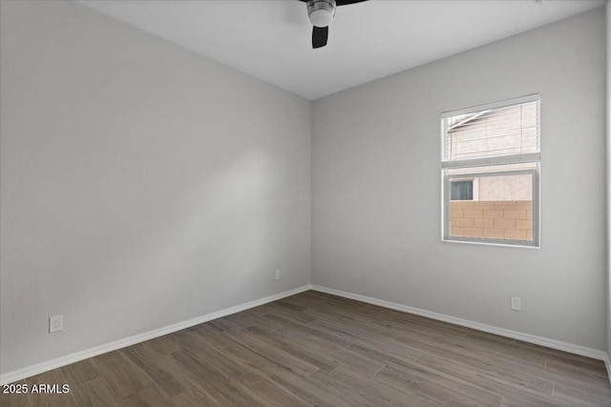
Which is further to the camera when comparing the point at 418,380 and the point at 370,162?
the point at 370,162

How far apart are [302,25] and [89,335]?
3.15 metres

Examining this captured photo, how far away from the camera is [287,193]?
4344mm

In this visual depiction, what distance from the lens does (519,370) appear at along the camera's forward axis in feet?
7.75

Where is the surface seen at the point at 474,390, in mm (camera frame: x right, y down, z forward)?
(1121, 1245, 2117)

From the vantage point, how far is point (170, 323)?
3.08 meters

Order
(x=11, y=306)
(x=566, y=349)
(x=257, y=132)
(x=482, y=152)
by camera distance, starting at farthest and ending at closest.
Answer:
(x=257, y=132) > (x=482, y=152) > (x=566, y=349) > (x=11, y=306)

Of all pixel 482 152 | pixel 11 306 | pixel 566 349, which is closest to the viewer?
pixel 11 306

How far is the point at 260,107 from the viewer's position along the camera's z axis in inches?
156

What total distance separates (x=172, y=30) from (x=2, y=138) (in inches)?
62.3

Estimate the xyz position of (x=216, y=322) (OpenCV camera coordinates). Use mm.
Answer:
(-928, 1241, 3311)

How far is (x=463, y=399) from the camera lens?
6.61 ft

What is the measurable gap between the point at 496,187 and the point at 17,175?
13.0 ft

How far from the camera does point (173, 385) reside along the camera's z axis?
2.16 metres

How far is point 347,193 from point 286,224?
92 centimetres

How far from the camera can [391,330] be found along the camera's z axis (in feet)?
10.3

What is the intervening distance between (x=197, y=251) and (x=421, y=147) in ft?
8.75

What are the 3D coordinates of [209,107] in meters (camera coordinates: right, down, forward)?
(-1.03, -1.03, 3.41)

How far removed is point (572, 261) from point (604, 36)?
5.93 ft

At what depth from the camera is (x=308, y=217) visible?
15.3 feet

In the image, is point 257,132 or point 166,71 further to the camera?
point 257,132

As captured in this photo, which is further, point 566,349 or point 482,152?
point 482,152

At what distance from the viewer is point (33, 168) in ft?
7.55
